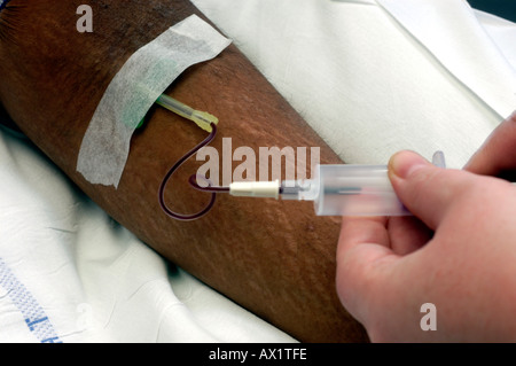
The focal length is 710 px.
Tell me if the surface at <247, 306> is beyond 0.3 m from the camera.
yes

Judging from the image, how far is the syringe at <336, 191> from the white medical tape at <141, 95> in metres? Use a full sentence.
The 3D distance between the syringe at <336, 191> and the white medical tape at <141, 95> comes to 0.138 m.

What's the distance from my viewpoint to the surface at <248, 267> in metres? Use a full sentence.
The surface at <248, 267> is at a depth of 0.399 m.

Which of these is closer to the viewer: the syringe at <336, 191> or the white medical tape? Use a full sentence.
In the comparison between the syringe at <336, 191> and the white medical tape, the closer to the camera is the syringe.

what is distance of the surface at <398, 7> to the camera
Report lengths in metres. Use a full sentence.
The surface at <398, 7> sits 0.476 m from the camera.

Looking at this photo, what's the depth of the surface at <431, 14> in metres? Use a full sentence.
Relative to the camera, the surface at <431, 14> sits at a depth of 0.495 m.

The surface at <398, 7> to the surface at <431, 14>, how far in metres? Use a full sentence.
The straight-line distance between the surface at <398, 7> and the surface at <431, 14> is 0.033 m.

